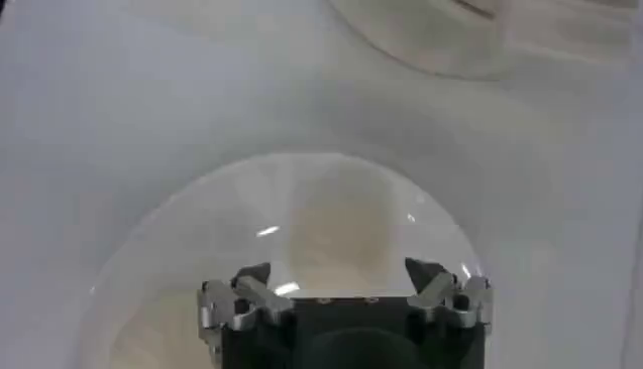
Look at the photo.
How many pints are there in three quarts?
Six pints
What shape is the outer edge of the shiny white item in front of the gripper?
Its outer edge is rounded.
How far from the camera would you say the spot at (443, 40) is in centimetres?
23.5 cm
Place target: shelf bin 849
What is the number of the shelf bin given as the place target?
The place target is shelf bin 849.
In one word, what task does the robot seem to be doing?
Grasping
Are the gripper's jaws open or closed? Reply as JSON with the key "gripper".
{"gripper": "open"}
